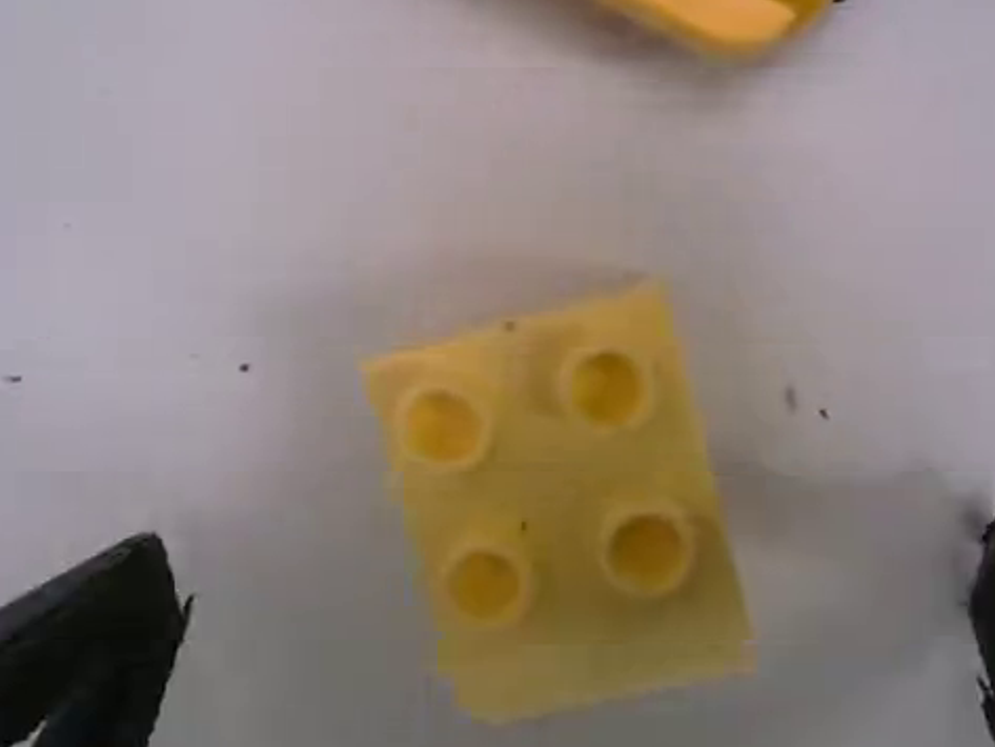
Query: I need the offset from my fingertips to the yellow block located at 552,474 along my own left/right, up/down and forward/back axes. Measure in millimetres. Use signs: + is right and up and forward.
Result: (-3, 18, -4)
